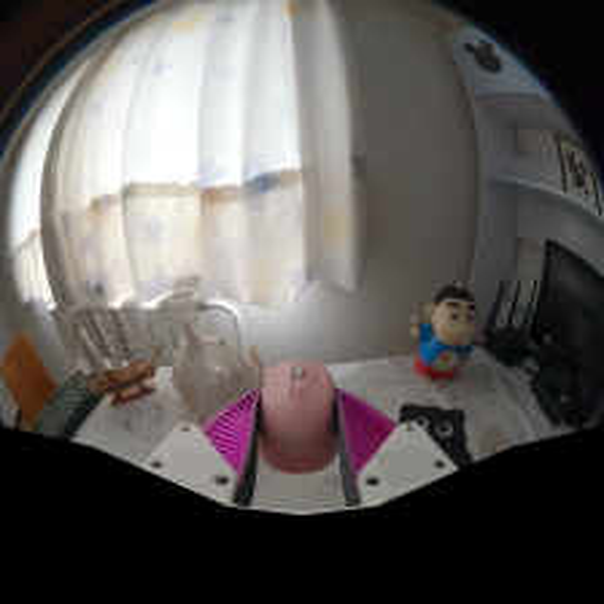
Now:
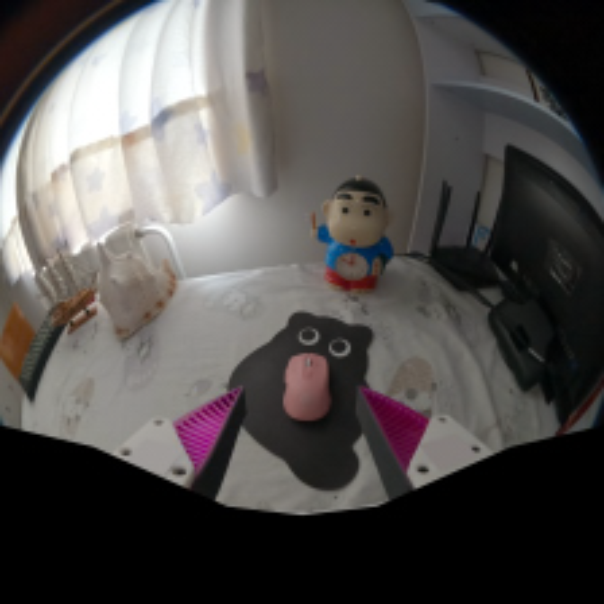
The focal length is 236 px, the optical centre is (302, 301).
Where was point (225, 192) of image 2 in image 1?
[307, 279]
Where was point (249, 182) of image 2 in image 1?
[337, 272]
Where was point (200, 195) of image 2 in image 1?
[294, 282]
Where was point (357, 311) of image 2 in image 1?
[449, 397]
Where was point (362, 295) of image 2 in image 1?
[448, 383]
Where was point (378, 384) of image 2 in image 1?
[475, 449]
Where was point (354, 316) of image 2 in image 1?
[448, 402]
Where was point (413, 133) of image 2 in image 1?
[469, 227]
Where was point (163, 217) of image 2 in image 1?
[240, 295]
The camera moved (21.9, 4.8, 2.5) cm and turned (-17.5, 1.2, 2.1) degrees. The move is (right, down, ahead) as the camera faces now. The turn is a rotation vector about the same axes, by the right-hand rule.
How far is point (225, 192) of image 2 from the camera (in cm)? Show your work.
Same point in image 1: (307, 279)
Lens distortion: too large to triangulate
Depth by eye ~ 59.6 cm
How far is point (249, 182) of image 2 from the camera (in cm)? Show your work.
Same point in image 1: (337, 272)
Lens distortion: too large to triangulate
Depth by eye ~ 56.7 cm
